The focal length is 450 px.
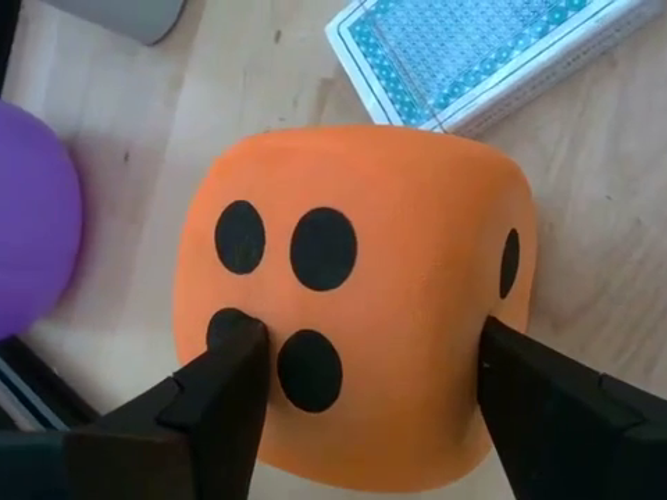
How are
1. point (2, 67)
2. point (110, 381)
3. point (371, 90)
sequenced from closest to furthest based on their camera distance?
point (371, 90) < point (110, 381) < point (2, 67)

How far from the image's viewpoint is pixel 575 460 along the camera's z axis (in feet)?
0.219

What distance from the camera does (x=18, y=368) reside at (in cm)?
26.2

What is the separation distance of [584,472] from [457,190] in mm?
49

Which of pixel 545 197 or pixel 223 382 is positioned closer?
pixel 223 382

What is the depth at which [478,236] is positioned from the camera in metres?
0.086

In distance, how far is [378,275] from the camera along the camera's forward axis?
0.270 feet

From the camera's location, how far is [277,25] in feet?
0.647

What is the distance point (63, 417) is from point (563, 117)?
270 millimetres

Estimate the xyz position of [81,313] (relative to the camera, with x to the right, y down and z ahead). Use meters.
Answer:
(-0.147, 0.037, 0.257)

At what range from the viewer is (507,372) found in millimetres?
86

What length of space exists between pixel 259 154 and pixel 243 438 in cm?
5.7

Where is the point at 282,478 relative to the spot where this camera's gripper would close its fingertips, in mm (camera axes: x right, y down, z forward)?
(-29, 74, 74)

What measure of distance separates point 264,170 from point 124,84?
0.198 m

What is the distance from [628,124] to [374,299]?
10.4 cm

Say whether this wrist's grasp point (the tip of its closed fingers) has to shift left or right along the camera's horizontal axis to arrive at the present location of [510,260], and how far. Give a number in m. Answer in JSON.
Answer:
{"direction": "right", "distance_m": 0.033}

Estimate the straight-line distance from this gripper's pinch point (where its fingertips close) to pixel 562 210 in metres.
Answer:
0.077

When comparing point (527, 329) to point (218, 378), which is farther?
point (527, 329)

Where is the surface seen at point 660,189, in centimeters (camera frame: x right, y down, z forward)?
(9.2, -1.7, 12.8)

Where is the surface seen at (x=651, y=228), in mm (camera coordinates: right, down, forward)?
(90, -6, 128)

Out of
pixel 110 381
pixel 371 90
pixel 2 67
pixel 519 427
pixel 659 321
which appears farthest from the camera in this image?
pixel 2 67

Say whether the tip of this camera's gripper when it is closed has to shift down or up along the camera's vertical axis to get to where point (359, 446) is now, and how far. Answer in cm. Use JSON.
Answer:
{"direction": "down", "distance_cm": 1.8}

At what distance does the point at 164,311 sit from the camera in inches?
8.77

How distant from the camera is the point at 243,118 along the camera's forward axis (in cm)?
20.4

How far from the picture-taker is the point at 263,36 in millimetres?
201

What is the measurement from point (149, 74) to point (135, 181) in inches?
2.27

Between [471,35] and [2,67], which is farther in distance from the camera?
[2,67]
